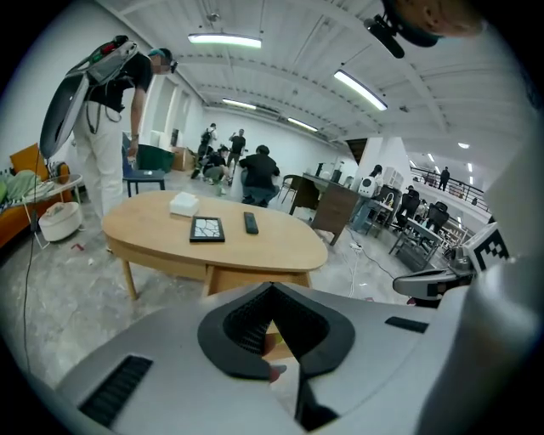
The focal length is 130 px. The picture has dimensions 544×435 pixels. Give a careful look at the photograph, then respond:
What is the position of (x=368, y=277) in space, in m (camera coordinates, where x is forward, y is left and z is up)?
(1.114, -1.070, -0.646)

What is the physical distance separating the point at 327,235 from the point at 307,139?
180.36 inches

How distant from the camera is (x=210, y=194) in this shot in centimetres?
212.5

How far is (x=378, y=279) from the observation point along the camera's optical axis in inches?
43.31

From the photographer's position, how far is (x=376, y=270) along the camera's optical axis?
1.262m

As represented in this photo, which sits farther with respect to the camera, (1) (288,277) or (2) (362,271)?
(2) (362,271)

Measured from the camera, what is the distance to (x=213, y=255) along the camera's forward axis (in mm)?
336

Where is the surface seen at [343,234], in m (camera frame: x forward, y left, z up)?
(2.067, -1.304, -0.284)

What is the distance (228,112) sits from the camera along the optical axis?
409.5 cm

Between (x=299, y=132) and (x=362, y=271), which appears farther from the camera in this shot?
(x=299, y=132)

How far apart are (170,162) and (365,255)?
455.6cm

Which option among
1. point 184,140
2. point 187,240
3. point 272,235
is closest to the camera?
point 187,240

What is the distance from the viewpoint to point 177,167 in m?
3.103

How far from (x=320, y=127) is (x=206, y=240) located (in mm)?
5232

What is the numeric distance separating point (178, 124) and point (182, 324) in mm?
5355

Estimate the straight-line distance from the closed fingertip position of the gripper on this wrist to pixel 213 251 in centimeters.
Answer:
29.7

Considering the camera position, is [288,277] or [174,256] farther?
[288,277]

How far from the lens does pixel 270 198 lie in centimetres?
206.3

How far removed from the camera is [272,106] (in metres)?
3.524

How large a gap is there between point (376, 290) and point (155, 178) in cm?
231.2

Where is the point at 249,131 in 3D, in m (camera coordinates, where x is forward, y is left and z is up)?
(4.490, 0.808, 3.457)

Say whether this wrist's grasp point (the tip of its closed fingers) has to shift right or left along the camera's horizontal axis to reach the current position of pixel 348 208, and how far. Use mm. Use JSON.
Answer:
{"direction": "right", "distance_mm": 891}

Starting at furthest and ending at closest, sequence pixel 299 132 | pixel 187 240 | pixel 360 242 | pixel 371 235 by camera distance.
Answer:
pixel 299 132
pixel 371 235
pixel 360 242
pixel 187 240

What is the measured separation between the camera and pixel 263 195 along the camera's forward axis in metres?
1.958

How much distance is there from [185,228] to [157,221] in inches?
4.57

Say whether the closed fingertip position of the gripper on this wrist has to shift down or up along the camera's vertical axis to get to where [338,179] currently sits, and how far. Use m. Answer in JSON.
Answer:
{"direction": "up", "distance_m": 0.451}

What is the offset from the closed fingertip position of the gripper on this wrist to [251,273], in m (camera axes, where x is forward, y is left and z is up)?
(0.326, 0.075, -0.148)
